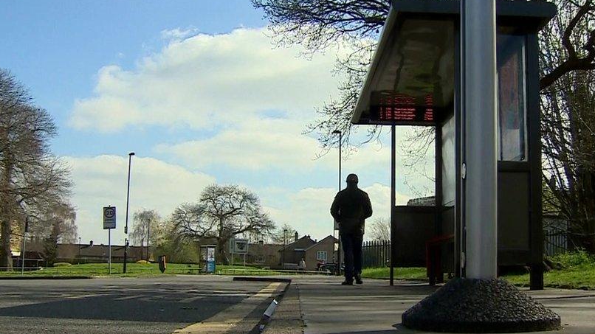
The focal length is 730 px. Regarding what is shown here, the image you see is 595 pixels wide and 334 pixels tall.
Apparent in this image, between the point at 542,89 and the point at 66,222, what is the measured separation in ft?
138

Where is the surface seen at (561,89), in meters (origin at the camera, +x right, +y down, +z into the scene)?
(6.26, -1.84, 17.18)

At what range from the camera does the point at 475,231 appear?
4.13 metres

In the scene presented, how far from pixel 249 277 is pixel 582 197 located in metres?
8.89

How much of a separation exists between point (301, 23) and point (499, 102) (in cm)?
894

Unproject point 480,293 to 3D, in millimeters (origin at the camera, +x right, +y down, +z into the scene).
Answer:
(1001, 691, 3987)

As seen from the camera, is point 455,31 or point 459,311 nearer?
point 459,311

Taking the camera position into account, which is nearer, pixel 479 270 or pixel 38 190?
pixel 479 270

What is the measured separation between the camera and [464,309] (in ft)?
12.9

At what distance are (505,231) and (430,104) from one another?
4.47m

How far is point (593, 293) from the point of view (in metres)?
8.47

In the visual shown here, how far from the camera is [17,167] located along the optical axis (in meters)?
42.5

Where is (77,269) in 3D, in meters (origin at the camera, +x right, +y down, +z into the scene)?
(-15.65, 7.31, 52.51)

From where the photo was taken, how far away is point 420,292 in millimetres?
9209

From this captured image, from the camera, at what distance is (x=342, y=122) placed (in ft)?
59.8

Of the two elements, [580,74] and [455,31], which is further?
[580,74]

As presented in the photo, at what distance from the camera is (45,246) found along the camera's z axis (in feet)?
251

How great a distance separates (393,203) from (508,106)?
3848mm

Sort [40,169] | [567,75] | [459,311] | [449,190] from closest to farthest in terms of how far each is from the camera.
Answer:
[459,311] < [449,190] < [567,75] < [40,169]

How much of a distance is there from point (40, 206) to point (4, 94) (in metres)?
7.32

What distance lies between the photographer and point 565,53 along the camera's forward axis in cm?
1726

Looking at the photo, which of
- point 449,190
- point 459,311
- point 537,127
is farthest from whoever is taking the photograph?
point 449,190

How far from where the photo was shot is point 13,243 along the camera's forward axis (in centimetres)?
6590
